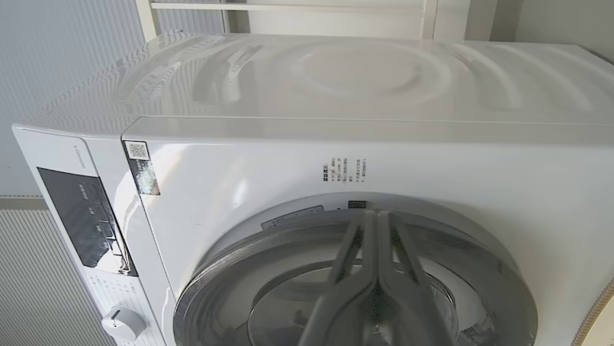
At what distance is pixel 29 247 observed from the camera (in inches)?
65.08

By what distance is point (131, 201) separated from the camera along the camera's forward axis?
1.511 feet

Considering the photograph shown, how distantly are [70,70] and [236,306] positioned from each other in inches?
43.39

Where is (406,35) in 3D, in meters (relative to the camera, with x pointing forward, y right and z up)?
(1.111, 0.294, 0.407)

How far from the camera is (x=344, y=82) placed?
50.9 cm

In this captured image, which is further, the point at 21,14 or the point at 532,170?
the point at 21,14

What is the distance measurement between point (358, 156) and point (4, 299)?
2041mm

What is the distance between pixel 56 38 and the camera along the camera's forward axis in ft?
4.012

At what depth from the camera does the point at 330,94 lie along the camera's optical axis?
0.473 metres

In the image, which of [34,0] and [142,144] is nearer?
[142,144]

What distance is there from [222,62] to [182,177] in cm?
22.7

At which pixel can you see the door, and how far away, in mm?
(503, 319), 428 mm

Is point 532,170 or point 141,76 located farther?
point 141,76

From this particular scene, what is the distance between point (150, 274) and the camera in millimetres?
521

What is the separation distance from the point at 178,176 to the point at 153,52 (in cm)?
29.6

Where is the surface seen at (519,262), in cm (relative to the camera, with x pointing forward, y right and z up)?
(44.2, 25.7, -10.9)

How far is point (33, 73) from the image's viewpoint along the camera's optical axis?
50.76 inches

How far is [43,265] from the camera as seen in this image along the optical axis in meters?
1.701
